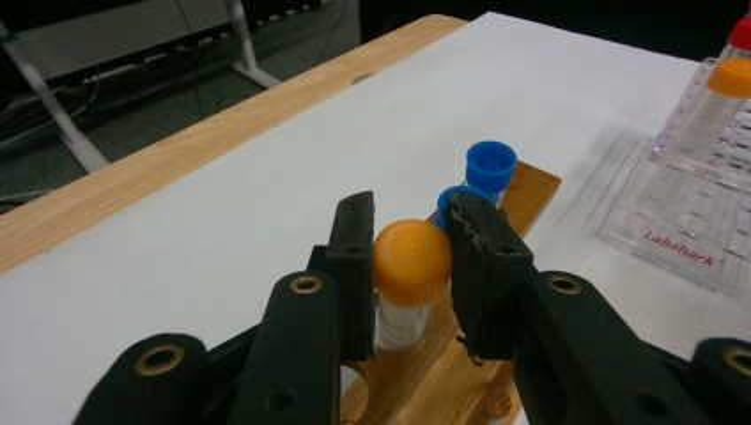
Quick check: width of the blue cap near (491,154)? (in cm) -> 1.5
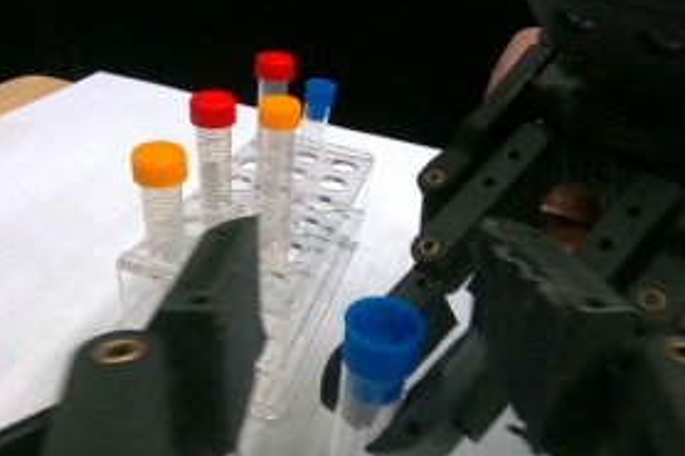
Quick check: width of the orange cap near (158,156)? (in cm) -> 2.0
